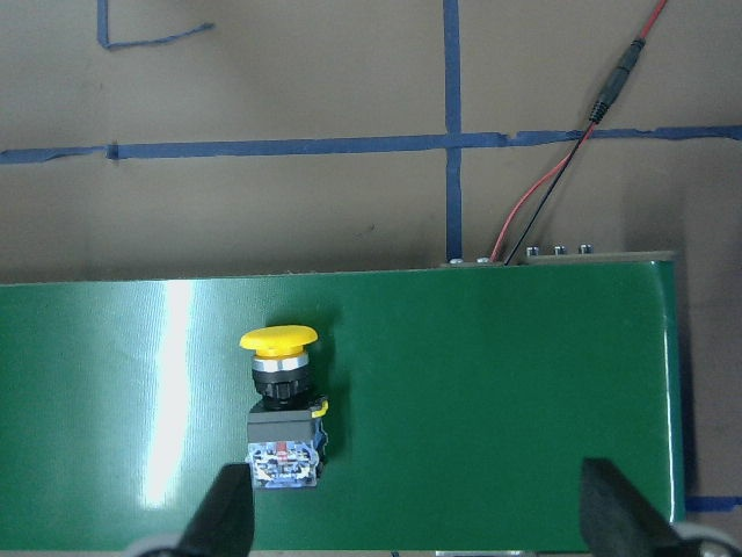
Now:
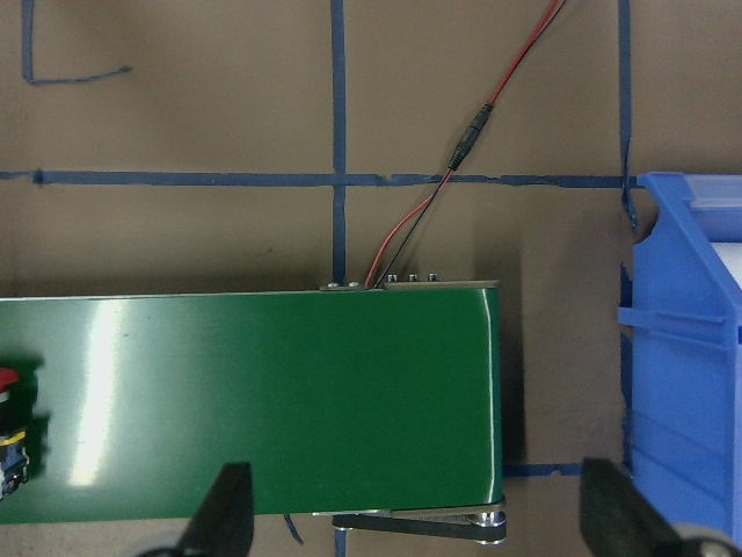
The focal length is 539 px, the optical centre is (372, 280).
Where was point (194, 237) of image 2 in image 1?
[284, 214]
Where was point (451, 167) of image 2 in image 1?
[594, 119]
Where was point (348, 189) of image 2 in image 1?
[463, 152]
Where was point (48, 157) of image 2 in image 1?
[124, 128]
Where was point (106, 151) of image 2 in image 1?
[186, 119]
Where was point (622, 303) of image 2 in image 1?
out of view
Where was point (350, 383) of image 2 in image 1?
[484, 383]
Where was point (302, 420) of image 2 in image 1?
[422, 430]
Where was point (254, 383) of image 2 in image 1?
[363, 382]
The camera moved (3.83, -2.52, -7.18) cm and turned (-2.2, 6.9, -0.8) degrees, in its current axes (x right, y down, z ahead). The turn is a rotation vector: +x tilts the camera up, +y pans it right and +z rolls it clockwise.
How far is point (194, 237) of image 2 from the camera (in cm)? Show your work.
Match in image 1: (284, 214)
Lens distortion: small
Without the rotation = (284, 214) rotated by (2.2, -6.9, 0.8) degrees = (216, 189)
Disparity in y = 189 - 237 = -48 px
Pixels from centre = 189 - 280 = -91 px
Depth = (focal length * move down - pixels from centre * move ahead) / disparity = (539 * (-2.52) - (-91) * (-7.18)) / (-48) = (-1358.28 - 653.38) / (-48) = -2011.66 / (-48) = 41.9 cm
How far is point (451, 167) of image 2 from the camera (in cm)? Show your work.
Match in image 1: (594, 119)
Lens distortion: small
Without the rotation = (594, 119) rotated by (2.2, -6.9, 0.8) degrees = (526, 106)
Disparity in x = 526 - 451 = 75 px
Pixels from centre = 526 - 372 = 154 px
Depth = (focal length * move right - pixels from centre * move ahead) / disparity = (539 * 3.83 - 154 * (-7.18)) / 75 = (2064.37 - (-1105.72)) / 75 = 3170.09 / 75 = 42.3 cm
